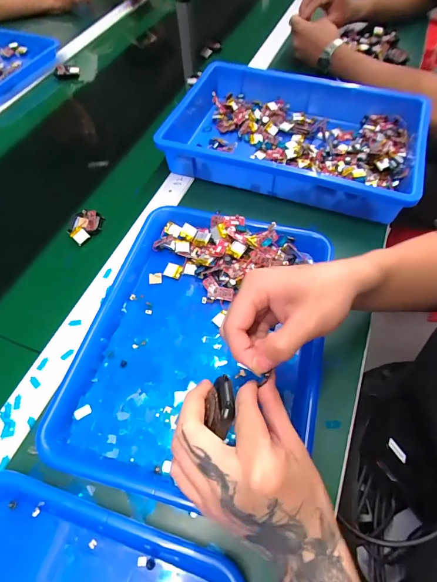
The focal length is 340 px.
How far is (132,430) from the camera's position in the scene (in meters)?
0.33

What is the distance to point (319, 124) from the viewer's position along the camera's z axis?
22.66 inches

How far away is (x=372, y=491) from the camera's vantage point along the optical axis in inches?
14.58

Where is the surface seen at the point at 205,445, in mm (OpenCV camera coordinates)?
(-8, 95, 207)

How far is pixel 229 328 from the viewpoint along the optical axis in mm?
259

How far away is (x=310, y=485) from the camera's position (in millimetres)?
219

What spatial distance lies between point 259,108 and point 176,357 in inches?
18.32

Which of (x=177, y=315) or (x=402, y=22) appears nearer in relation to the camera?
(x=177, y=315)

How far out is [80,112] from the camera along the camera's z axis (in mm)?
1177

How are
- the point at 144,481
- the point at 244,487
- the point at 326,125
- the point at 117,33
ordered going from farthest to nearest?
1. the point at 117,33
2. the point at 326,125
3. the point at 144,481
4. the point at 244,487

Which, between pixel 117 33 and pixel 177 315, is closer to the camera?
pixel 177 315

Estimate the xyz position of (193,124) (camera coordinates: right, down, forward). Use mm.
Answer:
(-44, -295, 595)

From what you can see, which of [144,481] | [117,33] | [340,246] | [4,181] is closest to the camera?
[144,481]

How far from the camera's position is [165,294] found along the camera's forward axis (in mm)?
420

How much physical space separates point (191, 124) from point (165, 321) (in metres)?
0.39

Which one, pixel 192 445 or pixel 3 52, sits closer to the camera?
pixel 192 445

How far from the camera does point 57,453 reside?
305mm

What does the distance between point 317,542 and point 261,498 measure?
0.06 meters

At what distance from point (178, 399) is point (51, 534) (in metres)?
0.15

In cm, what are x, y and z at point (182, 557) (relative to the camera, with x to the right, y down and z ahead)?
(-2.9, 21.4, 27.1)

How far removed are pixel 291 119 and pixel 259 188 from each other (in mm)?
171

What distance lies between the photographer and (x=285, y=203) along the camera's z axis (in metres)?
0.50

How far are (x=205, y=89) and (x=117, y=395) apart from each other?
0.55 m
